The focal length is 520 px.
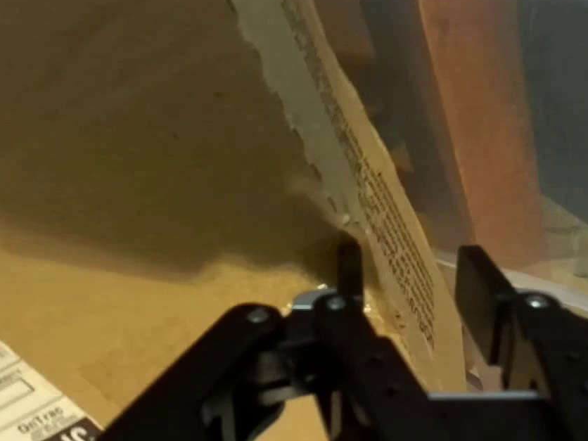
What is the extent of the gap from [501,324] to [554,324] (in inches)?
0.89

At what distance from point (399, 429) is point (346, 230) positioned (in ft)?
0.28

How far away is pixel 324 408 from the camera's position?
0.387ft

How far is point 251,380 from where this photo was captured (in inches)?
4.41

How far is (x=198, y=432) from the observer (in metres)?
0.09

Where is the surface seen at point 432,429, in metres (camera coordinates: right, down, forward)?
(0.021, 0.031, 0.076)

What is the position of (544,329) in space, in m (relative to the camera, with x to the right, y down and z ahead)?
(0.054, 0.023, 0.108)

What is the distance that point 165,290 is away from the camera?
0.15 m

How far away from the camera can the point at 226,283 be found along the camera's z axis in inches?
5.99

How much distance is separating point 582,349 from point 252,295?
0.09m

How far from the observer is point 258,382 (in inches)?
4.54

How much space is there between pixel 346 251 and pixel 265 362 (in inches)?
1.96

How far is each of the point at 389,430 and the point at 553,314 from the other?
0.212ft

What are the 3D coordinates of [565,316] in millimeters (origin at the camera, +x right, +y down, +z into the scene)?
(64, 23, 119)

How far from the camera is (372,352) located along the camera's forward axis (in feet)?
0.32

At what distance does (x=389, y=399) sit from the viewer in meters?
0.09

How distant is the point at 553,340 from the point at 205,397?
6.8cm

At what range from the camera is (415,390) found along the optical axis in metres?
0.09
